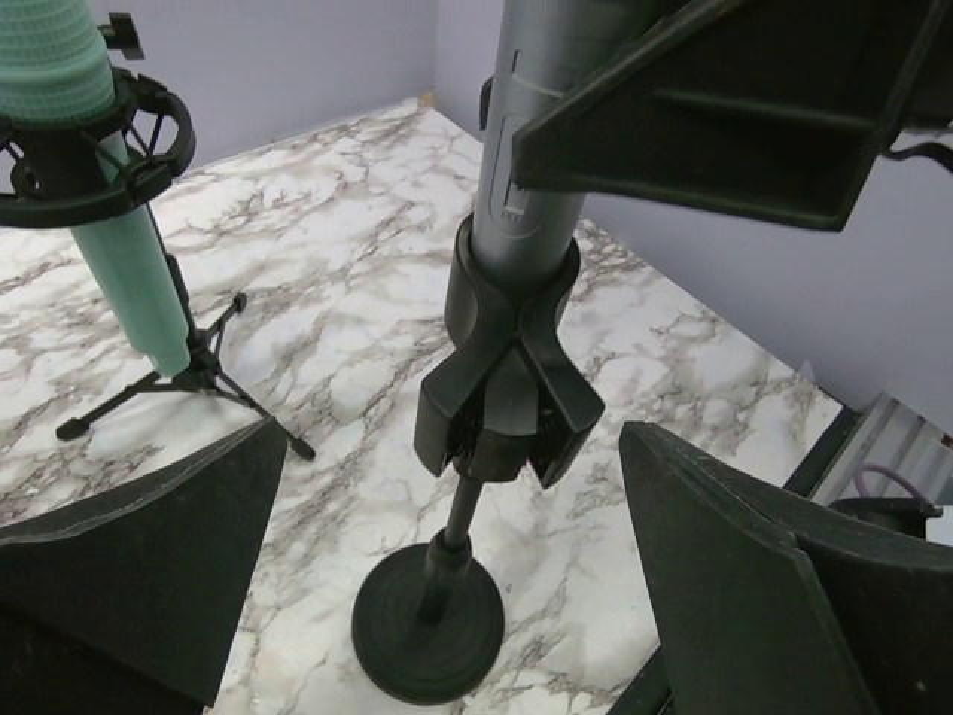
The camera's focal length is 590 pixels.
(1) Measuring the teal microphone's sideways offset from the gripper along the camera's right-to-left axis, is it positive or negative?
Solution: positive
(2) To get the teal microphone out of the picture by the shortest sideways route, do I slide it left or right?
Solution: left
